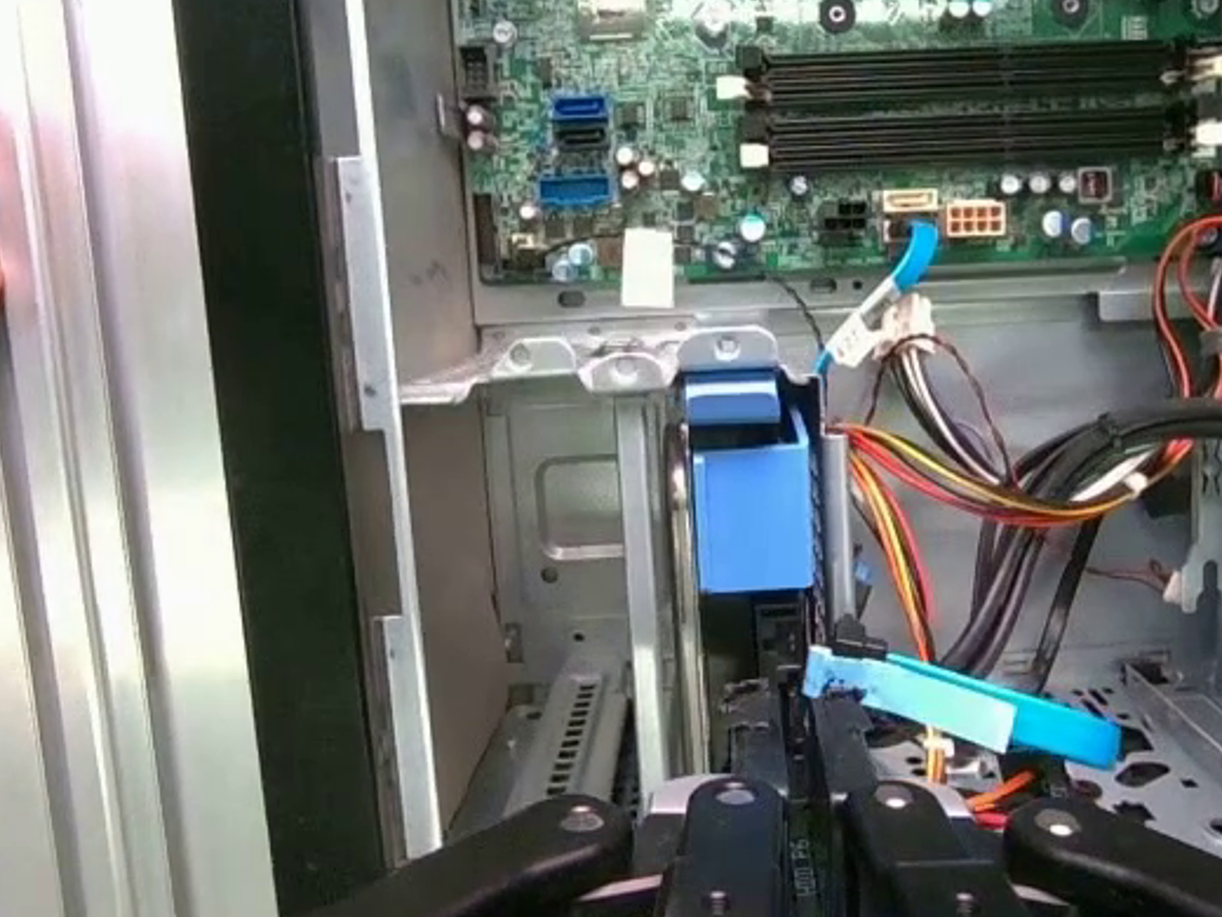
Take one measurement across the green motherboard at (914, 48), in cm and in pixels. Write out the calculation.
Actual size ≈ 22.7 cm
Edges: (459, 48), (1183, 48)
Size in pixels = 1183 - 459 = 724 px
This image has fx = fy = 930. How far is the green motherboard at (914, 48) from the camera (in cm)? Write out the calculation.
Distance = focal length * actual size / size in pixels = 930 * 22.7 / 724 = 29.2 cm
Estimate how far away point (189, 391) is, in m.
0.321
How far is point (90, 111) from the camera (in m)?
0.310
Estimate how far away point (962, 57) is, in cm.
29.6
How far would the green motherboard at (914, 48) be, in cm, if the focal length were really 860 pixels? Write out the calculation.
Distance = focal length * actual size / size in pixels = 860 * 22.7 / 724 = 27.0 cm
